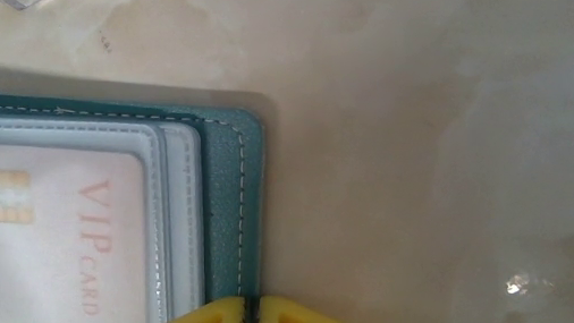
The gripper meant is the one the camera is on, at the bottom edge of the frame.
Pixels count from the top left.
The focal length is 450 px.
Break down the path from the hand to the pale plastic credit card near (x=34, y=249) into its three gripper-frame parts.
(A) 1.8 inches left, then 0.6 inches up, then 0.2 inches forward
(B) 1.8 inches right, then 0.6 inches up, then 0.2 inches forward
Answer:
A
